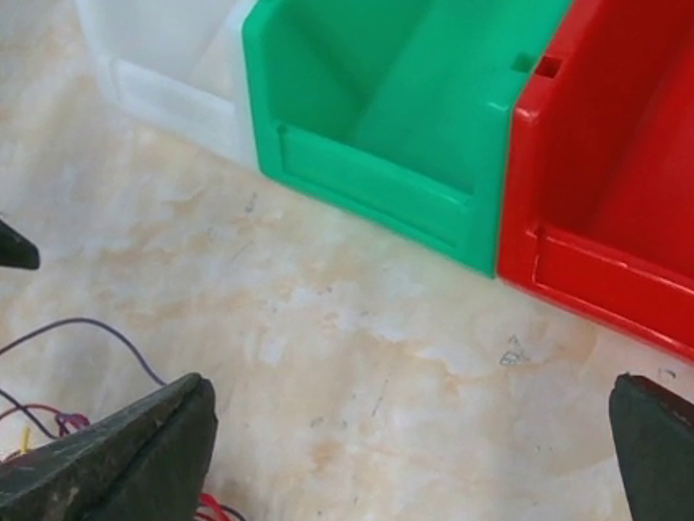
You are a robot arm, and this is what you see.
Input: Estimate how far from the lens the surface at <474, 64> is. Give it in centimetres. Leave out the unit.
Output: 31.9
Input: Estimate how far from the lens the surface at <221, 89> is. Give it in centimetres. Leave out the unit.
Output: 39.1
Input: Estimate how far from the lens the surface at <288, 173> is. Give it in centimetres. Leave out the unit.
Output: 30.3
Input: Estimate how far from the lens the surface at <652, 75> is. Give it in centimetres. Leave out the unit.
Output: 26.3
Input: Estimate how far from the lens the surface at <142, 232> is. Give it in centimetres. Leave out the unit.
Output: 38.4
